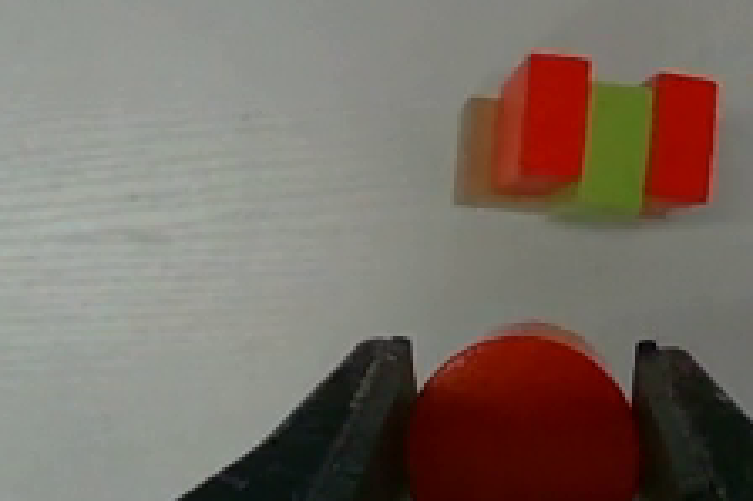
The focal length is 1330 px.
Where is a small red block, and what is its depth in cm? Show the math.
Location: (542, 119)
Opposite edges: (534, 191), (548, 54)
Span in the image = √((548 - 534)² + (191 - 54)²) = 138 px
True span ≈ 2.8 cm
Distance = focal length × true span / span in the image = 1330 × 2.8 / 138 = 27.0 cm
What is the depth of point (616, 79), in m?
0.337
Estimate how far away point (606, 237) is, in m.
0.334
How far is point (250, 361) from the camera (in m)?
0.323
